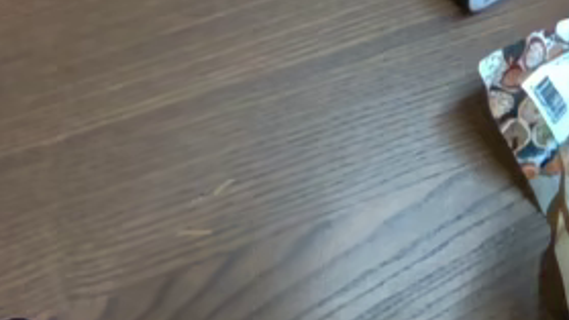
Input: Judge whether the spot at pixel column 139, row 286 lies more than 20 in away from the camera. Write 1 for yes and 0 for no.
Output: 0
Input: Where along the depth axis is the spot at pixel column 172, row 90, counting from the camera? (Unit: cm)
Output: 39.0 cm.
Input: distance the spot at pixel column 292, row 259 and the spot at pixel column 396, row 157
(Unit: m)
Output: 0.081 m.
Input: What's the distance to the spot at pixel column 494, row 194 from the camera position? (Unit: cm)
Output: 36.5 cm.
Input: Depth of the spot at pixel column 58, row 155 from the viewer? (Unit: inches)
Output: 15.2 in.
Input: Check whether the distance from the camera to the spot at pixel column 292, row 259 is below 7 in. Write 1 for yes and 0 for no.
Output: 0
